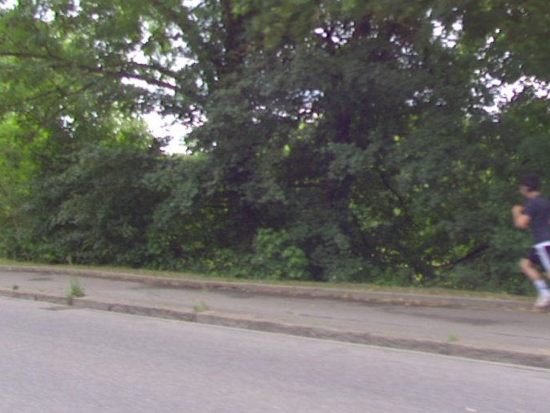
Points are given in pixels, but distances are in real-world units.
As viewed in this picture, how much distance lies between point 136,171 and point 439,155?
22.2 ft

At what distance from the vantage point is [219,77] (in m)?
18.0

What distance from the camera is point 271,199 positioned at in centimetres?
1484

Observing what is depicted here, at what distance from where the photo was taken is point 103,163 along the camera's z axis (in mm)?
17227

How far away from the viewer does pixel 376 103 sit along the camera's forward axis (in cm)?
1591

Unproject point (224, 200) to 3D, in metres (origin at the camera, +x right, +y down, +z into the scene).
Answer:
(-1.09, -0.13, 18.04)

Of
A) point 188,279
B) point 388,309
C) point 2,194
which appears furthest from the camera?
point 2,194

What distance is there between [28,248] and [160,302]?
32.0ft

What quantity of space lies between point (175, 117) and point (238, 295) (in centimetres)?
592

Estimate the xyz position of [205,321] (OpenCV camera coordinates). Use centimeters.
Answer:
(-90, 146, 1062)

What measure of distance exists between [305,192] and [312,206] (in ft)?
1.73

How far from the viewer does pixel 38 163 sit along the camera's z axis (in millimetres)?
20489

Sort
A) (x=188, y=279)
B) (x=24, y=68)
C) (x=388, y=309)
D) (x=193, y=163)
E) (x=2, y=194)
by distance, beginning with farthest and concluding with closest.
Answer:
(x=2, y=194) → (x=24, y=68) → (x=193, y=163) → (x=188, y=279) → (x=388, y=309)

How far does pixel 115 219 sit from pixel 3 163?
16.7 ft

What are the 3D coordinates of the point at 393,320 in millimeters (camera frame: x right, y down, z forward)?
(1396, 1298, 9413)

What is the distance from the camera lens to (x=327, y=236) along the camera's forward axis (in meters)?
17.5

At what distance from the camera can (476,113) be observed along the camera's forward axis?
14.4 metres

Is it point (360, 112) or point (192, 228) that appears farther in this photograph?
point (360, 112)

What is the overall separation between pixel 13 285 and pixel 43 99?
22.7ft

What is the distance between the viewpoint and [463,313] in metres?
9.70

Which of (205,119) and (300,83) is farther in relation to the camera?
(205,119)

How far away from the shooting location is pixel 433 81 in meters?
14.8
